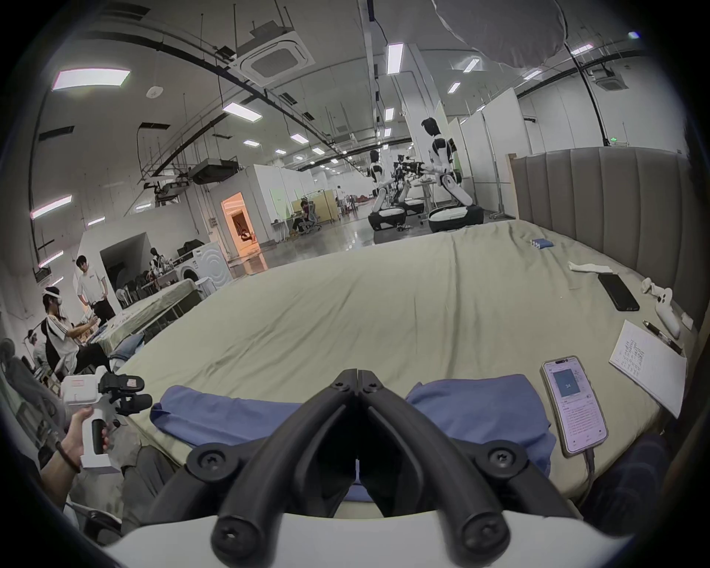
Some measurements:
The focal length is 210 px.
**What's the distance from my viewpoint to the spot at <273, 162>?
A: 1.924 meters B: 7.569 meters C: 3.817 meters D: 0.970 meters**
B: 7.569 meters

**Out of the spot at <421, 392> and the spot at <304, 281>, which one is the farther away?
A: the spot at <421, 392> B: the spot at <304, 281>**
B: the spot at <304, 281>

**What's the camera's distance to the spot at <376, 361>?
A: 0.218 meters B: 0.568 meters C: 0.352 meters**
C: 0.352 meters

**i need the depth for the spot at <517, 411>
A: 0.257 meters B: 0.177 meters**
B: 0.177 meters

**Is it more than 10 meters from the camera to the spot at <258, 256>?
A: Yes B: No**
B: No

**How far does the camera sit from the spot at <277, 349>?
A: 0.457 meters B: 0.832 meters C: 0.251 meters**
A: 0.457 meters

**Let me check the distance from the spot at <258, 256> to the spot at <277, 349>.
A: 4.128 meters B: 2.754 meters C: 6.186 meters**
C: 6.186 meters

